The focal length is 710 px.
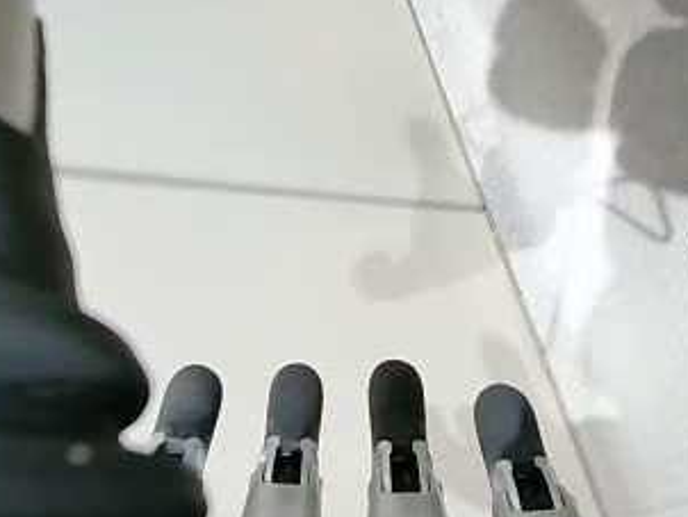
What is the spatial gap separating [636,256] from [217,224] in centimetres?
42.0

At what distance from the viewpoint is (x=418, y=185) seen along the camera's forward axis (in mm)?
446

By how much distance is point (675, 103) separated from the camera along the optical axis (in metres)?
0.564

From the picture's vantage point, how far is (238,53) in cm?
31.5

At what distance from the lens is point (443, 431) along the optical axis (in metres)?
0.362

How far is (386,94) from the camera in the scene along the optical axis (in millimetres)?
451

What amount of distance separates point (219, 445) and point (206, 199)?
0.293 feet

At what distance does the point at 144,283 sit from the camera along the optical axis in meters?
0.218

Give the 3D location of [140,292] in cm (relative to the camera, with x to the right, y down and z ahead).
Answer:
(-6.3, 1.1, 21.6)

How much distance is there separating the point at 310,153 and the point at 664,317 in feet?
1.191

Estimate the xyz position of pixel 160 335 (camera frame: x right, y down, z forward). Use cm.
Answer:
(-5.7, 2.4, 21.7)

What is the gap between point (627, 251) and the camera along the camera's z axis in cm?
57.6

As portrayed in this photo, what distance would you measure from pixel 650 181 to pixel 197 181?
43.0 cm

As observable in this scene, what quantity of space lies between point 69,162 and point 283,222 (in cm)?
10.6

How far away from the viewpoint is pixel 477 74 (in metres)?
0.616

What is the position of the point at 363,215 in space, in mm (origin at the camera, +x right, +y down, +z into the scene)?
(9, -22, 366)

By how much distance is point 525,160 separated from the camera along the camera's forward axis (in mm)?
602

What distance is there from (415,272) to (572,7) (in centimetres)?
32.2
